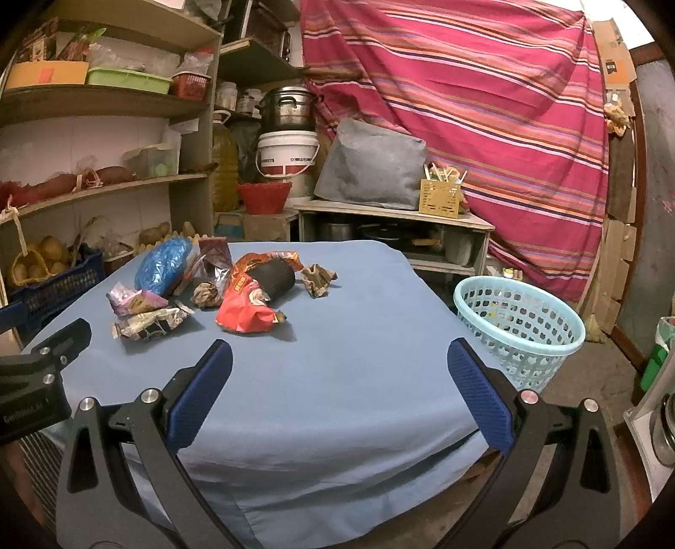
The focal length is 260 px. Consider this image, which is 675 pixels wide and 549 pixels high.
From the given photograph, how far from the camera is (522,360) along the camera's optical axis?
26.6cm

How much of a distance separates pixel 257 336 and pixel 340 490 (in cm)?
20.7

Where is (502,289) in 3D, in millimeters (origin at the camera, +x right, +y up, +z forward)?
(336, -40, 452)

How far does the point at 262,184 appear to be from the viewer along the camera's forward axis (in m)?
0.985

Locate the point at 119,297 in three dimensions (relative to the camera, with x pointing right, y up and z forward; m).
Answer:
(-0.302, -0.039, 0.266)

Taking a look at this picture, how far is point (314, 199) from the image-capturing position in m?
1.256

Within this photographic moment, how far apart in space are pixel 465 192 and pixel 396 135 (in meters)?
0.460

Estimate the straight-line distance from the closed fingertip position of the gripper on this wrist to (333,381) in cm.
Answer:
13.5

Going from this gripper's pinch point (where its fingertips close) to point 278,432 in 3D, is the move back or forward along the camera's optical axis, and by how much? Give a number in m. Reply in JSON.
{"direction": "forward", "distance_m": 0.053}

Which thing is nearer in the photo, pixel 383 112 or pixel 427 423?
pixel 427 423

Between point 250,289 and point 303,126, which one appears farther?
point 303,126

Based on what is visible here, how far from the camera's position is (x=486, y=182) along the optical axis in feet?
3.507

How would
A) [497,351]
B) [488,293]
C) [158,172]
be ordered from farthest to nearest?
[158,172]
[488,293]
[497,351]

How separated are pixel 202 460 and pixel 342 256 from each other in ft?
1.654

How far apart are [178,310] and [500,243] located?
1415 mm

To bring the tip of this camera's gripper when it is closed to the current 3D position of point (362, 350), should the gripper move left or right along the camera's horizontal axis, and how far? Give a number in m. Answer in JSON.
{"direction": "right", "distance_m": 0.028}

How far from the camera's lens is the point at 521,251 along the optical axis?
113.3cm

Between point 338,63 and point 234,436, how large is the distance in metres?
1.562

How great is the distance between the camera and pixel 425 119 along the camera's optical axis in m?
1.057

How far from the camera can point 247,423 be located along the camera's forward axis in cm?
18.5

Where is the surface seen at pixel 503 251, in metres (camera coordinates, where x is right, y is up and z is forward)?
(0.894, 0.098, 1.198)

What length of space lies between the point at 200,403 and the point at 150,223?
1145mm

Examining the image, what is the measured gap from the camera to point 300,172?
1146 millimetres

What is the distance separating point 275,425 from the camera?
7.38 inches

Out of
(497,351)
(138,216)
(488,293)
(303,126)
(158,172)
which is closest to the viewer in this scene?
(497,351)

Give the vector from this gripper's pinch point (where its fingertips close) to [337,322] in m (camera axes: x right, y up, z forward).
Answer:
(-0.001, -0.035, 0.215)

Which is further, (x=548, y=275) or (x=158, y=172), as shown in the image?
(x=548, y=275)
